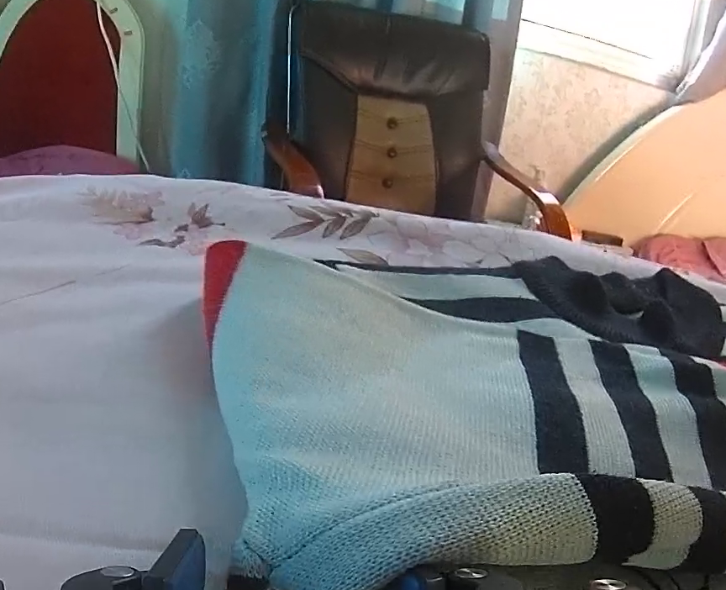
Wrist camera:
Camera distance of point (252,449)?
About 16.4 cm
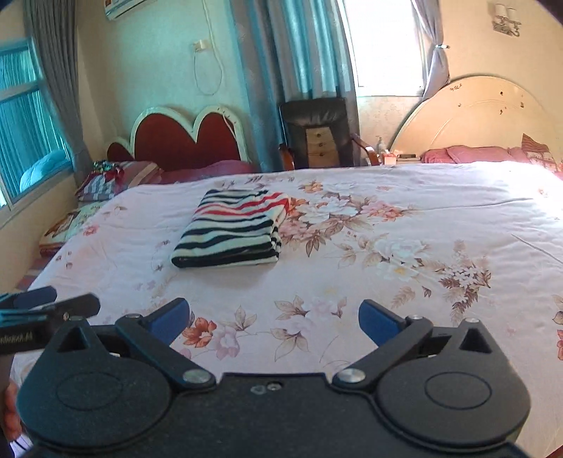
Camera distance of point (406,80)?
About 150.3 cm
